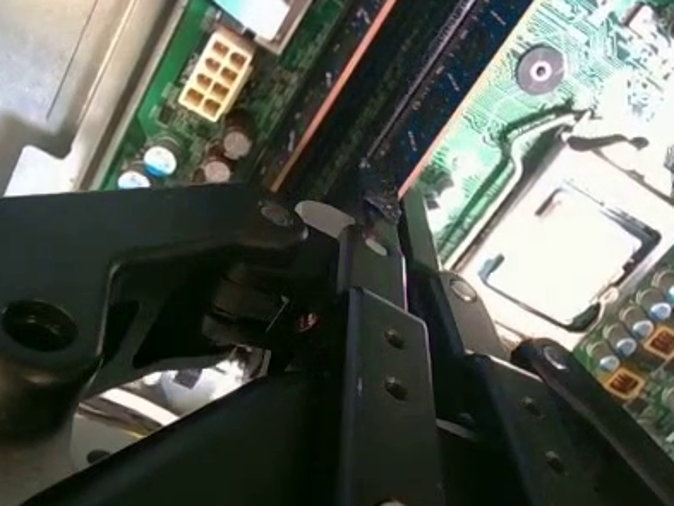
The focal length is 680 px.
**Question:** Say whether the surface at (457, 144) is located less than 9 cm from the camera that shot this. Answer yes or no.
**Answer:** no

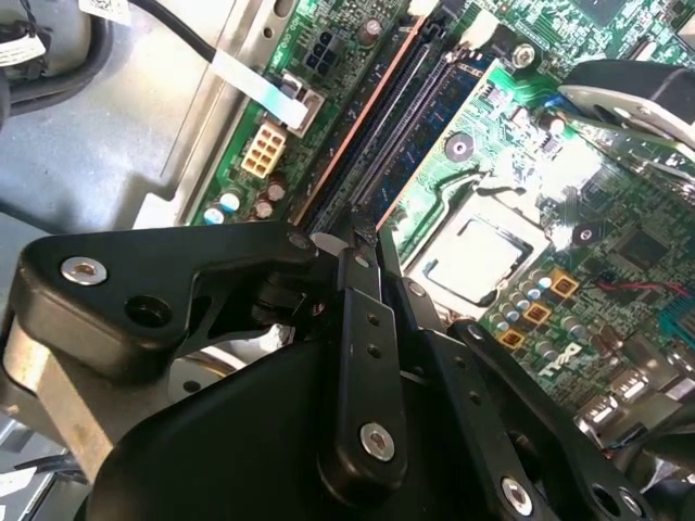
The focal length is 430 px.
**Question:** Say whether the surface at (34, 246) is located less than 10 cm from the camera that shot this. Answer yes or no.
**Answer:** yes

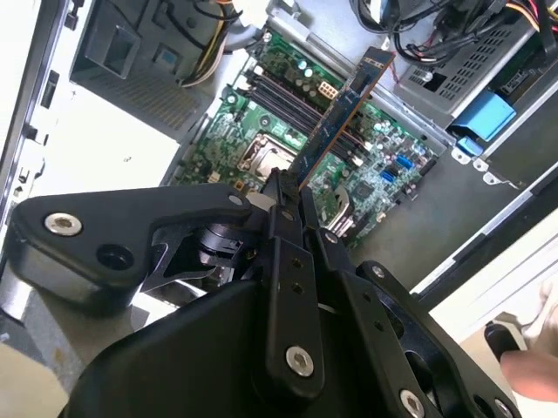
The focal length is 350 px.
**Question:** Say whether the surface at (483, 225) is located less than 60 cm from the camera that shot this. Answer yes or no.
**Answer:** yes

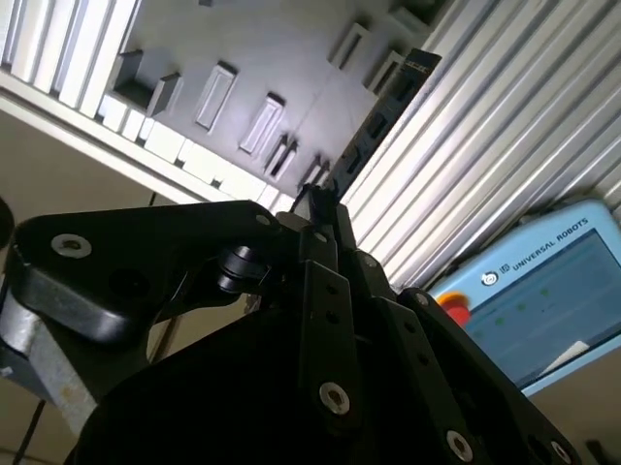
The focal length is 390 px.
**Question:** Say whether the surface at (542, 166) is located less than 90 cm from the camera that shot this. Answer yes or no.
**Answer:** yes

